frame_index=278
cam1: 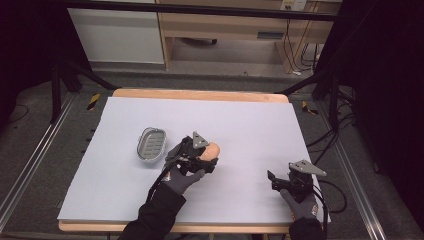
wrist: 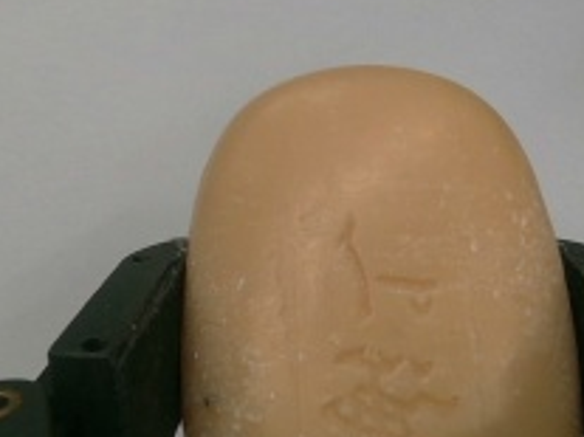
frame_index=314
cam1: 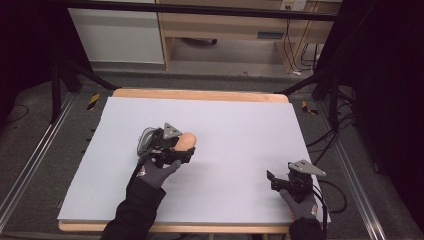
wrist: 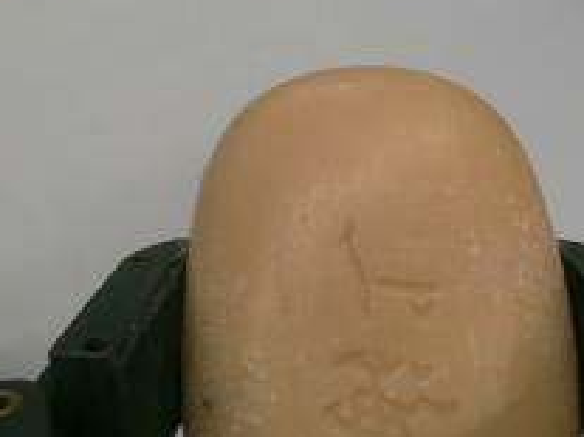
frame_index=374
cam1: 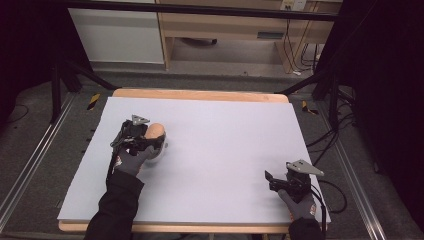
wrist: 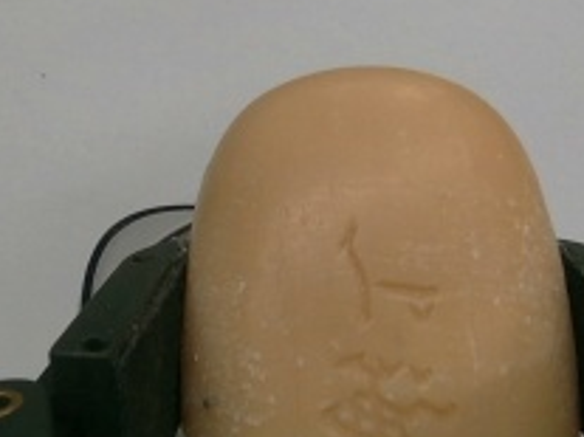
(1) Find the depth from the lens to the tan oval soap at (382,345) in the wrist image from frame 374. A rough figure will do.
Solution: Maybe 72 mm.
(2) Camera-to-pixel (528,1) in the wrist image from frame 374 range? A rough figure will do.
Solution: Estimated at 294 mm.
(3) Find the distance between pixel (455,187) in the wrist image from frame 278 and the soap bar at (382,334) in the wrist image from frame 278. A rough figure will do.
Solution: It's about 22 mm.
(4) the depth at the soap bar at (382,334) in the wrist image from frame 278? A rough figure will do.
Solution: About 73 mm.
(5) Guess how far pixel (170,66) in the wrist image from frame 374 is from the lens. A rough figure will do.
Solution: Somewhere near 269 mm.
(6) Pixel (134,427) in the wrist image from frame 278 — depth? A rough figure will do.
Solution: Maybe 70 mm.
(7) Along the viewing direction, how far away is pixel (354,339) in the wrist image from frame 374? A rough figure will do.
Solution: 73 mm.
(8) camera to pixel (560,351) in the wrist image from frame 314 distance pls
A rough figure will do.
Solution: It's roughly 78 mm from the lens.
